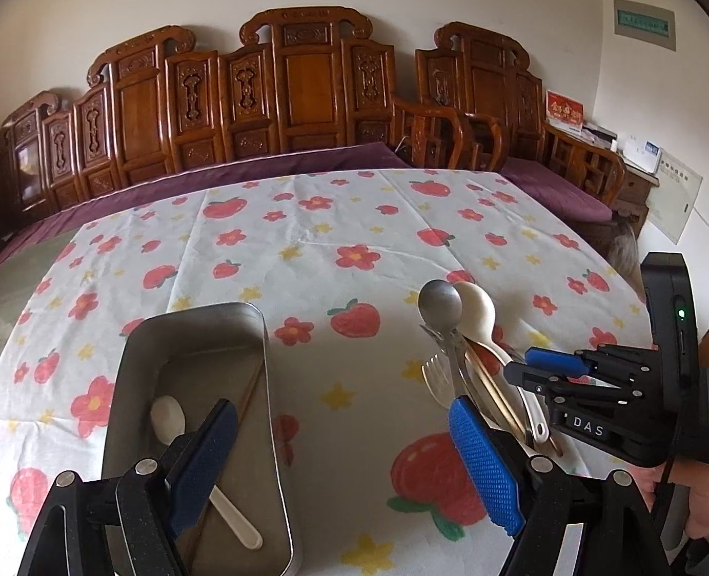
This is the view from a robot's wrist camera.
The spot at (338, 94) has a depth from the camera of 108 centimetres.
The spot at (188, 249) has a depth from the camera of 40 centimetres.
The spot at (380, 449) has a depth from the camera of 21 centimetres.
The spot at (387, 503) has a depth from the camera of 17 centimetres.
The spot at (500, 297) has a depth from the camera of 34 centimetres.
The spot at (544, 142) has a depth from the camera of 125 centimetres.
